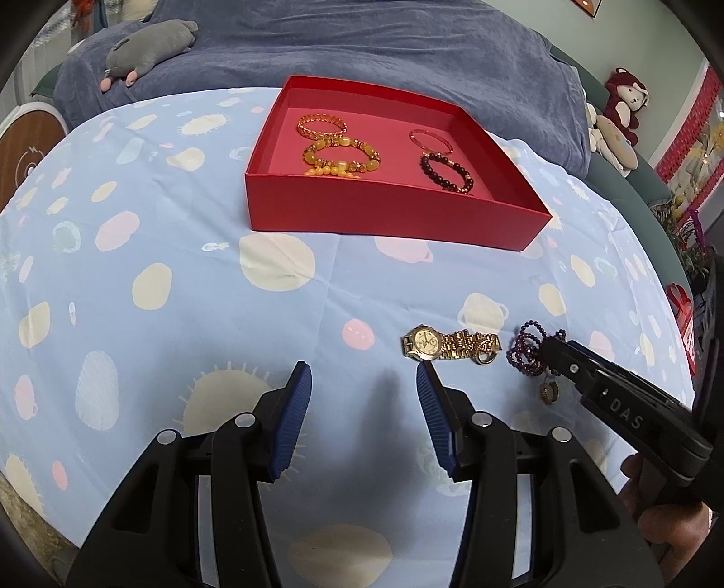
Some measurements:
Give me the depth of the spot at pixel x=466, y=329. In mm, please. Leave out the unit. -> 173
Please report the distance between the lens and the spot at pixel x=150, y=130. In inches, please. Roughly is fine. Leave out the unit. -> 9
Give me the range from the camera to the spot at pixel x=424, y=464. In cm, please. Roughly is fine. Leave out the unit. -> 12
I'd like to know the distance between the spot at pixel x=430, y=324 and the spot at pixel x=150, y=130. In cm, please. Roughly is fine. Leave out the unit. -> 41
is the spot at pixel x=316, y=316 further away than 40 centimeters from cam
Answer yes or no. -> no
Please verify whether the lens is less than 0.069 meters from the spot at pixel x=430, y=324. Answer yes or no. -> no
